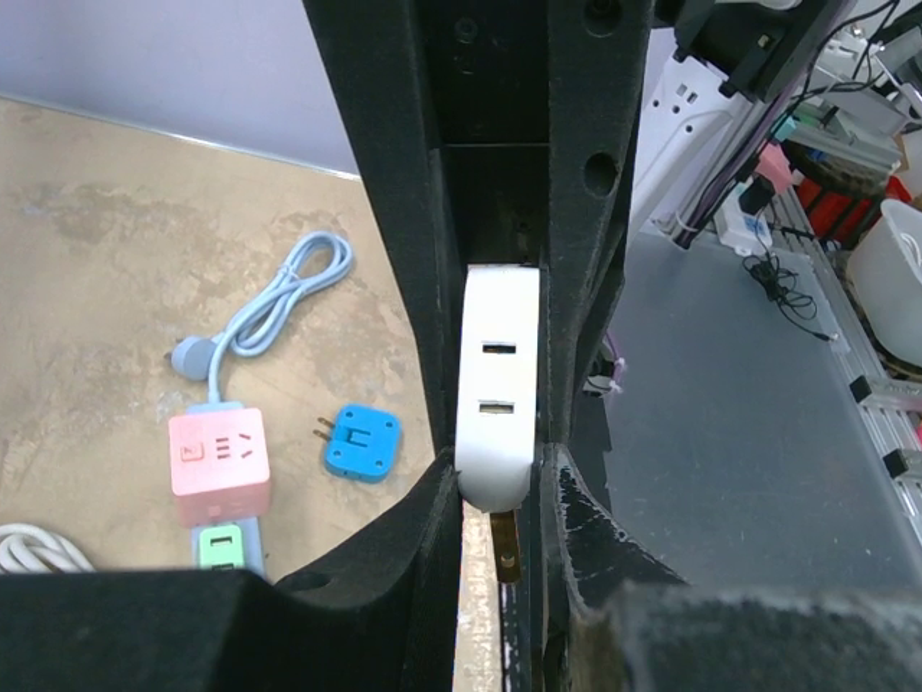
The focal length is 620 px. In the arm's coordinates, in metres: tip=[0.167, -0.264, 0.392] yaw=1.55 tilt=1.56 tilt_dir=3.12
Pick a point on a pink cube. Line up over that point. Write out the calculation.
Pink cube: at (219, 454)
Where the gripper would land: (507, 452)
Offset right in the image ≈ -0.126 m
Offset up in the image ≈ 0.142 m
Image right, in the arm's axes = (cos(yaw), sin(yaw)) = (cos(1.55), sin(1.55)) = (0.021, 1.000)
Image up, in the arm's axes = (-sin(yaw), cos(yaw)) = (-1.000, 0.021)
Move = offset right * image right + offset up * image up = -0.126 * (0.021, 1.000) + 0.142 * (-1.000, 0.021) = (-0.145, -0.123) m
New position = tip + move = (0.167, -0.264) + (-0.145, -0.123) = (0.022, -0.387) m
Distance to move = sqrt((-0.145)^2 + (-0.123)^2) = 0.190 m
Already lined up (within 0.02 m)? 0.190 >= 0.02, so no
